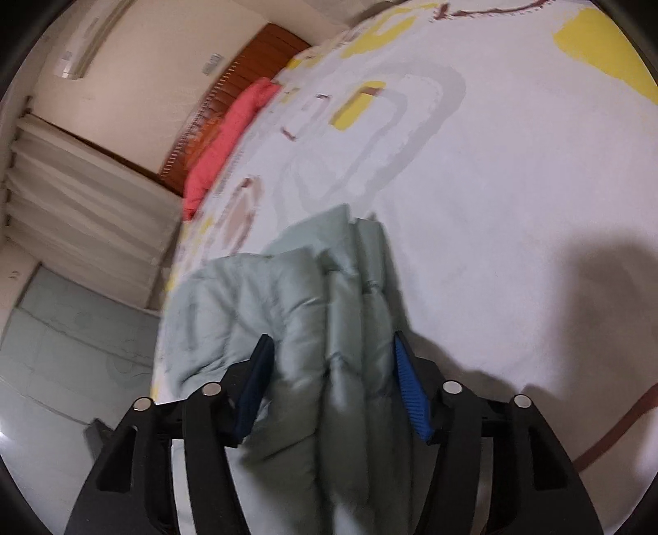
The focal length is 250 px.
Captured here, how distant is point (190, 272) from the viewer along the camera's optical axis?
0.645 meters

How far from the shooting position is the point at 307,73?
0.645 meters

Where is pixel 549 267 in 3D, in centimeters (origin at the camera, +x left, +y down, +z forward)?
(-9.0, -0.4, 7.8)

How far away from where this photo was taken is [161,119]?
1.188 meters

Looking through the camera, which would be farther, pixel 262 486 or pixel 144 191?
pixel 144 191

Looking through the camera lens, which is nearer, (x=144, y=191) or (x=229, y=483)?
(x=229, y=483)

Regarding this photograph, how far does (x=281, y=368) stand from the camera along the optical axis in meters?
0.100

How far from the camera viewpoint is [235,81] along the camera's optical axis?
46.11 inches

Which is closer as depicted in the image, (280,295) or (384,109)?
(280,295)

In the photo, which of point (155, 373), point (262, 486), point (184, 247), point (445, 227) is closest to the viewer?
point (262, 486)

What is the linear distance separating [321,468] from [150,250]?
2.153 meters

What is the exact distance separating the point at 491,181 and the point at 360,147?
0.136m

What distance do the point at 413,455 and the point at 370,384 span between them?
0.043 metres

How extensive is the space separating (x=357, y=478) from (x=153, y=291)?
2.614m

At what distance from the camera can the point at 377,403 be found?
3.81 inches

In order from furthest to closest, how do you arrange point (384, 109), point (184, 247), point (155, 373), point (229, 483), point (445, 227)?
point (184, 247), point (155, 373), point (384, 109), point (445, 227), point (229, 483)

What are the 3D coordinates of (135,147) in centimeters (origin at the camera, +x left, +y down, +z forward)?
(142.6, -94.0, 122.2)

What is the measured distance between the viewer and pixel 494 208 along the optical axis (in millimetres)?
105

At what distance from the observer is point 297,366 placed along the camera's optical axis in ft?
0.323

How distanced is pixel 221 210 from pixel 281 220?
415 mm

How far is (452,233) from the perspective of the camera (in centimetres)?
12.0

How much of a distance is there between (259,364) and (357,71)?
0.434 meters

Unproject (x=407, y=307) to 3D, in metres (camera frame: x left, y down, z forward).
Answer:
(-0.038, 0.015, 0.126)
